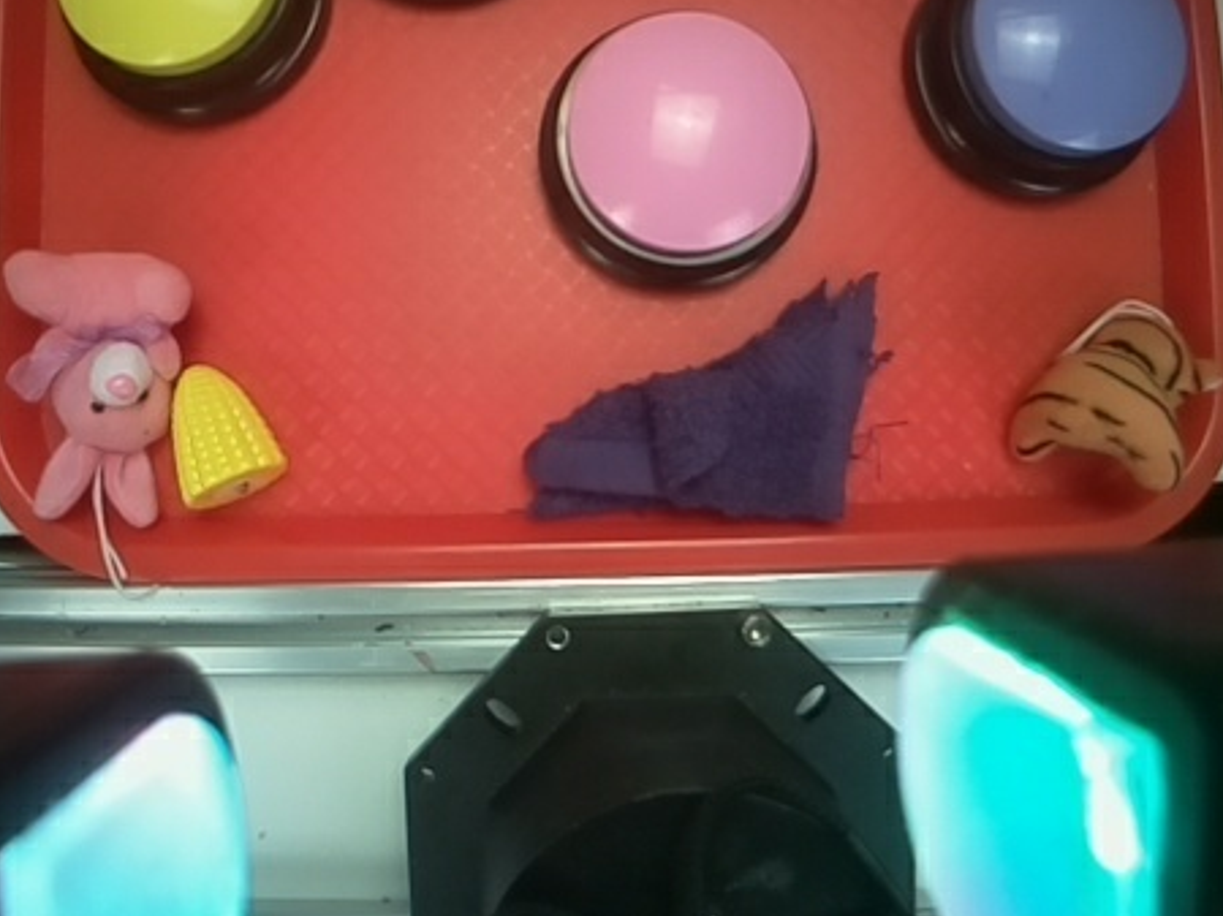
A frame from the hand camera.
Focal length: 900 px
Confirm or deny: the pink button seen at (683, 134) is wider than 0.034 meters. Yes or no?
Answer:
Yes
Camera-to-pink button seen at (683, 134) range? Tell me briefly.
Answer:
Maybe 0.265 meters.
